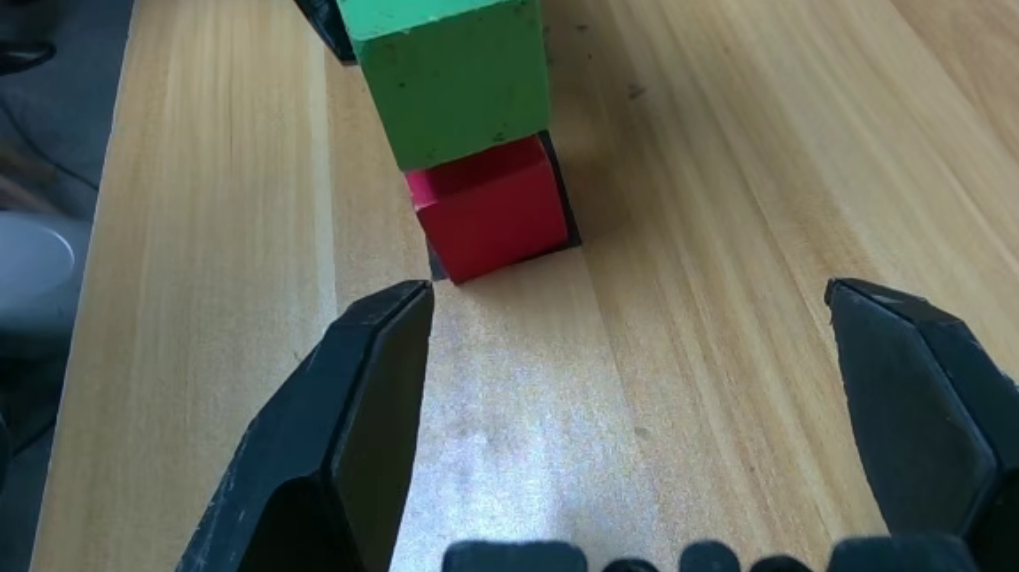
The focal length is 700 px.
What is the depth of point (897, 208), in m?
0.21
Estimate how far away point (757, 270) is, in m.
0.21
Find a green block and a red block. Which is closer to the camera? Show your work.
Green block: pixel (438, 4), depth: about 14.7 cm
Red block: pixel (490, 211), depth: about 20.2 cm
Compare the depths: 14.7 < 20.2
Closer: green block
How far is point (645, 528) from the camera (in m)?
0.17
